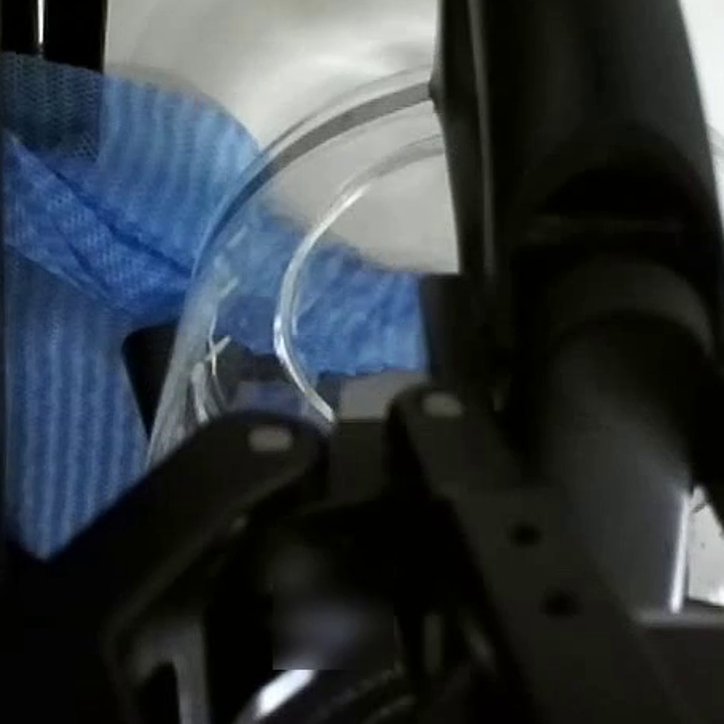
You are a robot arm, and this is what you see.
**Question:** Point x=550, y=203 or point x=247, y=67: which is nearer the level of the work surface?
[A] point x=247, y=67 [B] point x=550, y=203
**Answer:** A

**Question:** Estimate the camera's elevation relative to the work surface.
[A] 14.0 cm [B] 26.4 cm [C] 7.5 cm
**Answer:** B

